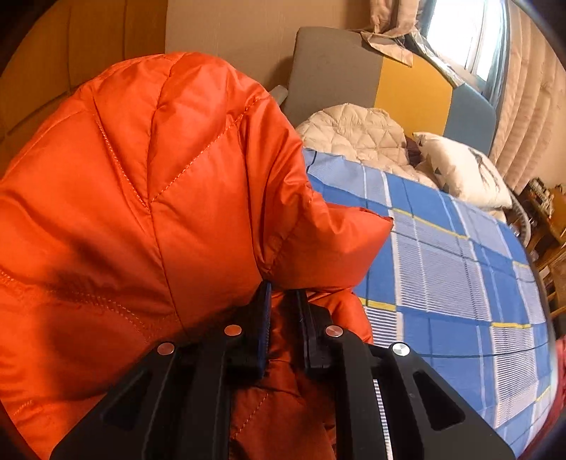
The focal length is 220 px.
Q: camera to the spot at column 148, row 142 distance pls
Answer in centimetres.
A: approximately 7.6cm
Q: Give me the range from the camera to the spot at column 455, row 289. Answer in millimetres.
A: approximately 193mm
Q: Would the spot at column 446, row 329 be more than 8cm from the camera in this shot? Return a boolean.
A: true
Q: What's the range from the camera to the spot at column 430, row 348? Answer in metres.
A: approximately 0.147m
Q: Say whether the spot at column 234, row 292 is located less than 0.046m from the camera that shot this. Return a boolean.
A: false
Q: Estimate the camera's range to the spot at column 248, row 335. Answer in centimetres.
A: approximately 7.3cm
